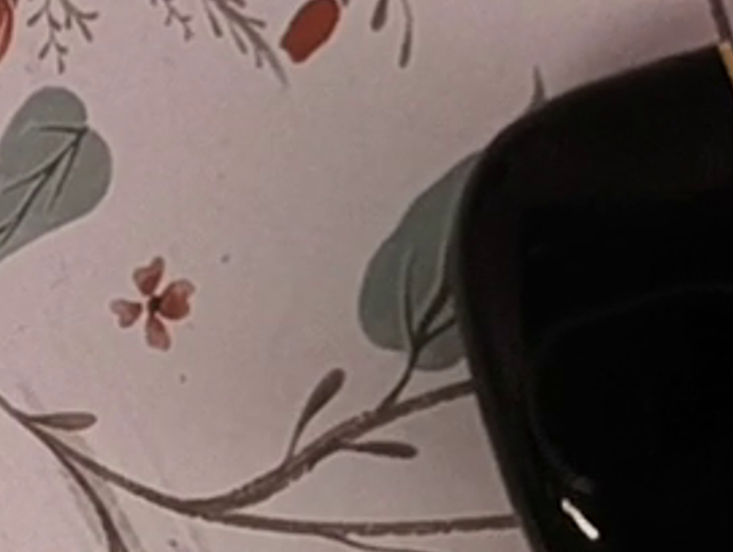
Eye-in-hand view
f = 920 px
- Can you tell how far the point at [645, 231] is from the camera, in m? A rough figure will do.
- I'd estimate 0.07 m.
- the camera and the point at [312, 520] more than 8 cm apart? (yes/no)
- yes
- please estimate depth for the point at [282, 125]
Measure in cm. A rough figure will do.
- 11 cm or so.
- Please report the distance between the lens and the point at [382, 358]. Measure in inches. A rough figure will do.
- Somewhere near 4 in.
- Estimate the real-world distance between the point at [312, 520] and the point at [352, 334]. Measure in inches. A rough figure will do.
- Around 1 in.
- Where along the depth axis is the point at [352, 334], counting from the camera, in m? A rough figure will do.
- Its depth is about 0.10 m.
